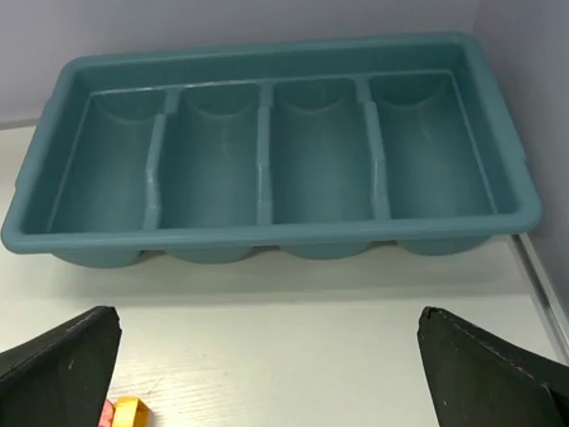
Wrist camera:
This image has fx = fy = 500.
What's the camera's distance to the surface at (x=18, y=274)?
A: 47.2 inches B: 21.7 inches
B
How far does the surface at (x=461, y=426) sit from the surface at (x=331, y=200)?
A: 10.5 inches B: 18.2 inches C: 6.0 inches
B
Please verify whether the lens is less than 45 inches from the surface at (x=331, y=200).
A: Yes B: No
A
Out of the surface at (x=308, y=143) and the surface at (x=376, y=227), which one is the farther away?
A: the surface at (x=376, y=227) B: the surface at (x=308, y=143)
B
